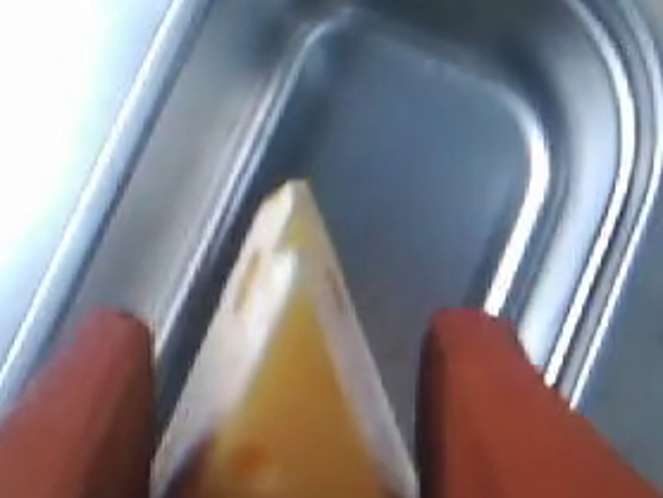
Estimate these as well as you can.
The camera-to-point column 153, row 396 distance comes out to 100 millimeters.
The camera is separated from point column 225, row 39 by 222 millimeters.
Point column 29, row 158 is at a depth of 259 millimeters.
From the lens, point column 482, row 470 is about 90 millimeters away.
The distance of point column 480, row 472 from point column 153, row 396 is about 27 millimeters.
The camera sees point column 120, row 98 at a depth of 257 millimeters.
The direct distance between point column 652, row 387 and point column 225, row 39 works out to 108 millimeters.
